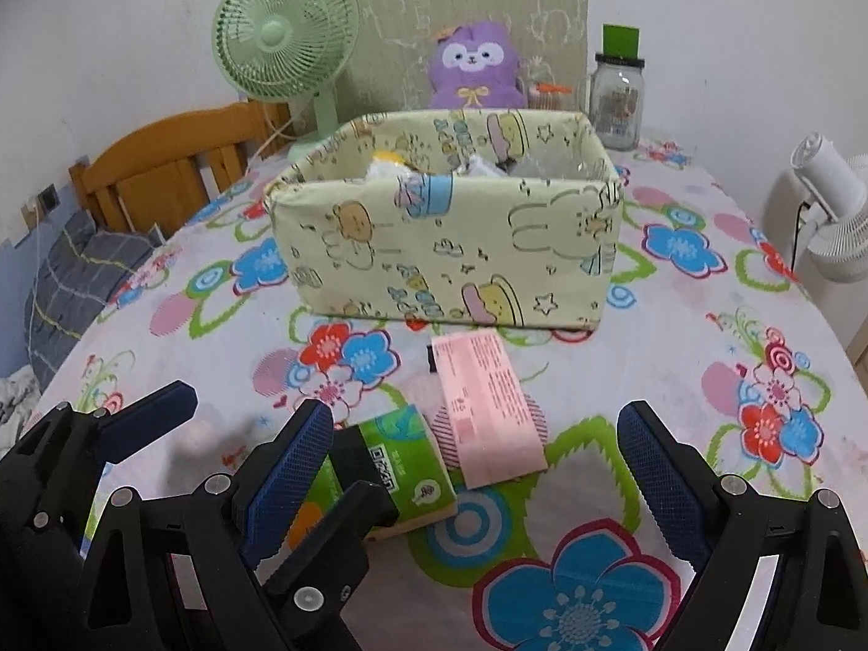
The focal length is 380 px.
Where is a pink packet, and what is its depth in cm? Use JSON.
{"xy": [496, 436], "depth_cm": 17.1}
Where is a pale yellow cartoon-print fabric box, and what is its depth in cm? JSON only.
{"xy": [438, 246], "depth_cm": 19.4}
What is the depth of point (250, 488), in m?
0.067
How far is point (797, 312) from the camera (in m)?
0.227
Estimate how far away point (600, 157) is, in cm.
19.4
